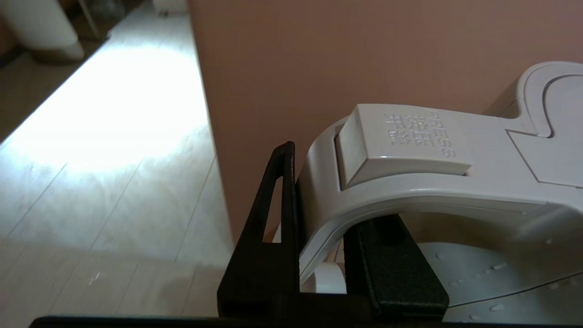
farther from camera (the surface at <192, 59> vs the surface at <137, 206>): surface at <192, 59>
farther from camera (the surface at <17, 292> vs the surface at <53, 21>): surface at <53, 21>
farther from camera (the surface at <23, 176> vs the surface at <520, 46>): surface at <23, 176>
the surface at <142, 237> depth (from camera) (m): 1.2
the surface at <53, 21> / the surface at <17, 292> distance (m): 1.3
